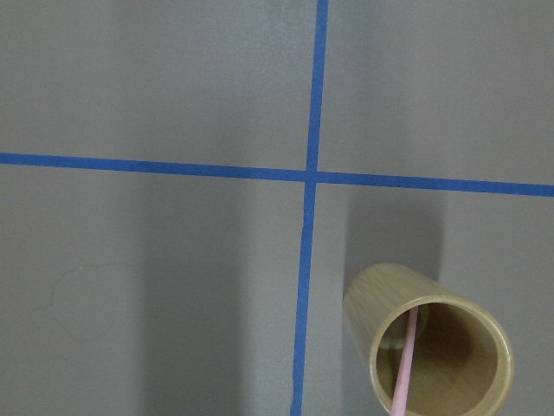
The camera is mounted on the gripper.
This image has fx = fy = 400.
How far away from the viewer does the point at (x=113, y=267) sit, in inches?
The point at (x=113, y=267) sits 14.2 inches from the camera.
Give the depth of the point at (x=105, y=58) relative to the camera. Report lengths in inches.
Looking through the camera, the point at (x=105, y=58) is about 14.2 inches away.
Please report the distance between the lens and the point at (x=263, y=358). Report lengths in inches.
The distance between the lens and the point at (x=263, y=358) is 14.1 inches.
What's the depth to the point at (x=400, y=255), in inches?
Looking through the camera, the point at (x=400, y=255) is about 13.9 inches away.
